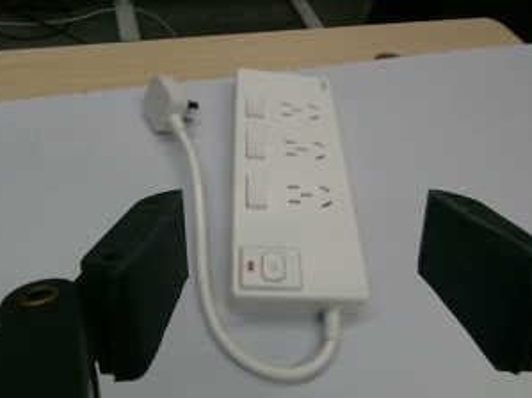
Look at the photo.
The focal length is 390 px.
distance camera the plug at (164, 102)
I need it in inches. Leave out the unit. 11.6
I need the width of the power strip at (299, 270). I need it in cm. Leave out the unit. 8.4
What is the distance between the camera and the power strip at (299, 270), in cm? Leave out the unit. 23.7
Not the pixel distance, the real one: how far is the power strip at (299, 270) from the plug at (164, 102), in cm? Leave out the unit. 16.7
